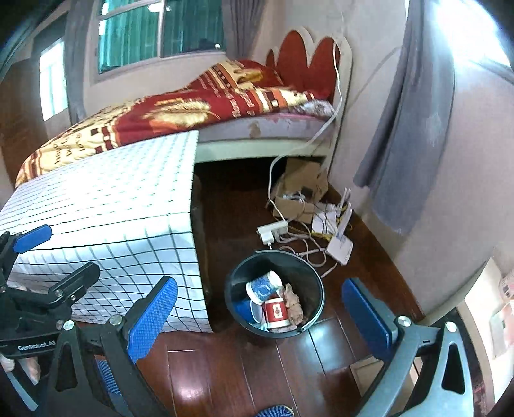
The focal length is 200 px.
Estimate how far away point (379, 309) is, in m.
0.072
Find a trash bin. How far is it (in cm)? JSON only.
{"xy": [291, 268], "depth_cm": 54.4}
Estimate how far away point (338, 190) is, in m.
1.056
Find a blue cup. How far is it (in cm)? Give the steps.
Location: (263, 287)
Endpoints: (248, 296), (280, 279)
Apparent size = √((280 - 248)² + (296 - 279)²) = 36 px
Physical size ≈ 10.1 cm
Distance = focal length · physical size / apparent size = 200 · 10.1 / 36 = 56.1 cm
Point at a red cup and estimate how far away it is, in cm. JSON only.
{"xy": [275, 311], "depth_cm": 50.9}
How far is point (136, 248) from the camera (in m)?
0.316
